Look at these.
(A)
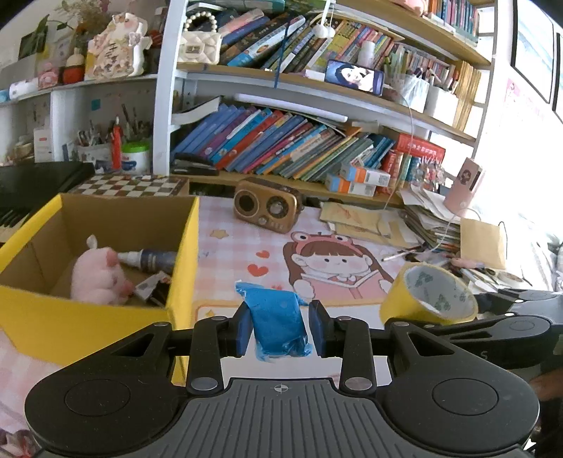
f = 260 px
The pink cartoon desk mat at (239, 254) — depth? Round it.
45 centimeters.
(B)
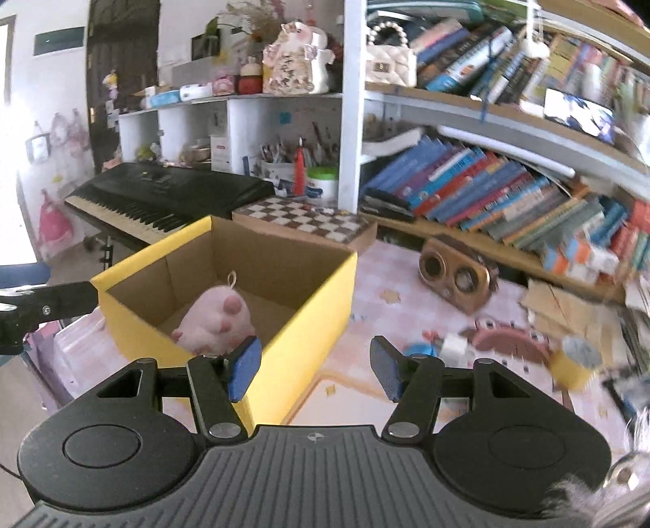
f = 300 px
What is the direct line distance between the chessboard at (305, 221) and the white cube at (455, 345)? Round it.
38 centimeters.
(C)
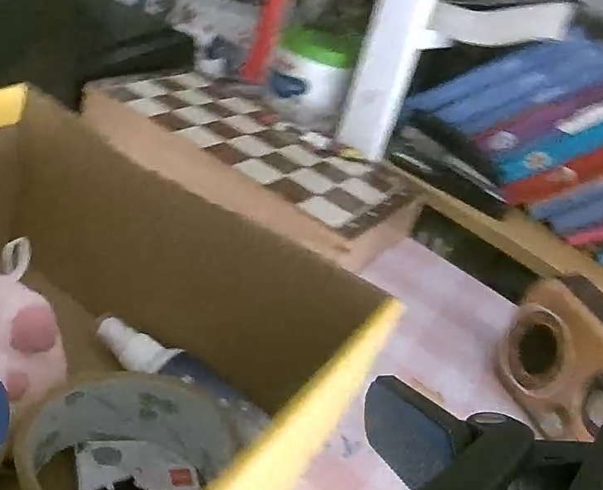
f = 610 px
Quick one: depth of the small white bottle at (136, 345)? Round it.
31 centimeters.
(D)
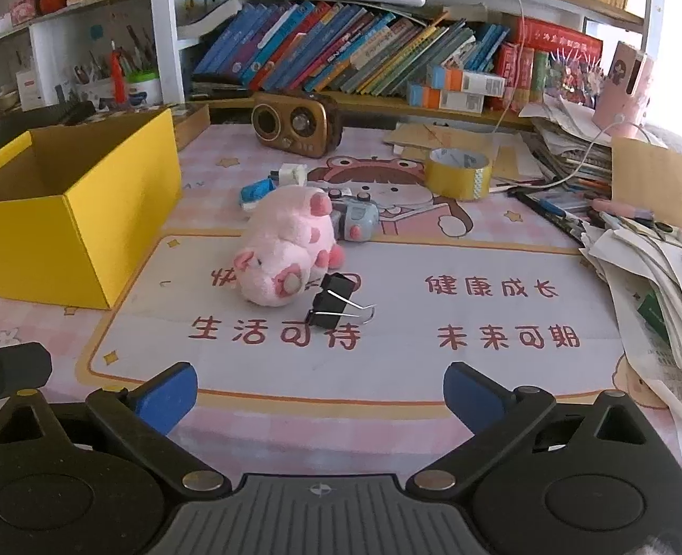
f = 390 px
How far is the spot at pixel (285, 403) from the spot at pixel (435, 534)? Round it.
22 centimeters.
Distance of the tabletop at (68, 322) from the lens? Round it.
29 centimeters.
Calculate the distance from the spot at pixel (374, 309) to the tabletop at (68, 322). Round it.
27 centimeters.
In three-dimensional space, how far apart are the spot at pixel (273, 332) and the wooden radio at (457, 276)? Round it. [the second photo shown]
29 centimeters.
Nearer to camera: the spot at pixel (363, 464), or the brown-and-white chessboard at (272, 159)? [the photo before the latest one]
The spot at pixel (363, 464).
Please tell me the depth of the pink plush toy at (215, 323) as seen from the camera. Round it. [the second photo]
32 centimeters.
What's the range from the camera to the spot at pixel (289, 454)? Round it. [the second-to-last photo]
21 centimeters.
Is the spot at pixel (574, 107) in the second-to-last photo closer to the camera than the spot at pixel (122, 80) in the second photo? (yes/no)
Yes.
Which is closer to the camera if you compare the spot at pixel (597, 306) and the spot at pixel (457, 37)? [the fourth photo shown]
The spot at pixel (597, 306).
